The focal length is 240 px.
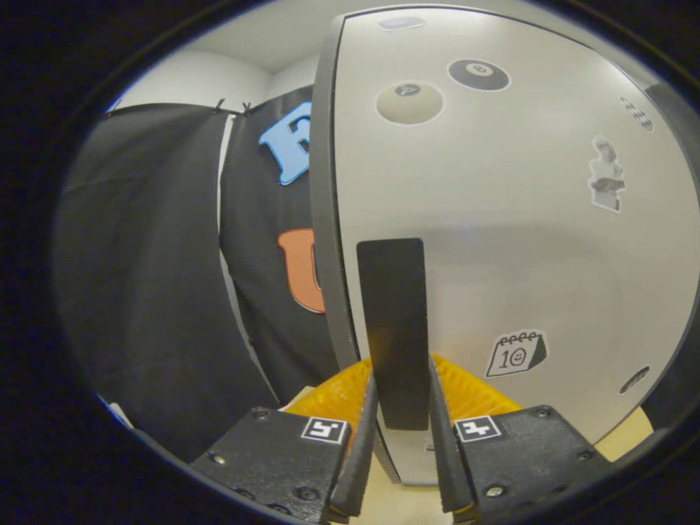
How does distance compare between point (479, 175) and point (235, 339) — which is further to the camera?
point (235, 339)

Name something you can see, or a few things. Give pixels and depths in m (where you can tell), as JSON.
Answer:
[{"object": "flat black upright handle", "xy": [394, 321], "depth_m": 0.108}, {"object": "white wall", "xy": [214, 80]}, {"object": "shoe cabinet door", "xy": [505, 241], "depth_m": 0.125}]

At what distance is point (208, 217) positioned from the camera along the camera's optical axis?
950mm

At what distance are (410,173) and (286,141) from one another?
977 mm

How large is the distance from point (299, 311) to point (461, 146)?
2.899 feet

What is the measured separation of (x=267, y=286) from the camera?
957mm

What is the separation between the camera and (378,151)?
14.7 centimetres

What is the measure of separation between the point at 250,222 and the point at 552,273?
1061mm

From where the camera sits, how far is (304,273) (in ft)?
2.896

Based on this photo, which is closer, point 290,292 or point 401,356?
point 401,356

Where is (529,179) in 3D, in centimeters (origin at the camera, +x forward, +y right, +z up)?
(11.1, 11.4, 6.5)

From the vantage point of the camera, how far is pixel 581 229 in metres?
0.100

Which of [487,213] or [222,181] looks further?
[222,181]

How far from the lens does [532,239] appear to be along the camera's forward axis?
117 mm

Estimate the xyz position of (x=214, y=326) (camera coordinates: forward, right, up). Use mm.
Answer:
(892, -627, -316)

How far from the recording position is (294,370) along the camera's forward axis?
94.8cm

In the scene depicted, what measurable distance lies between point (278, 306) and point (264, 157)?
767 millimetres

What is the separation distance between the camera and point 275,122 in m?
0.905
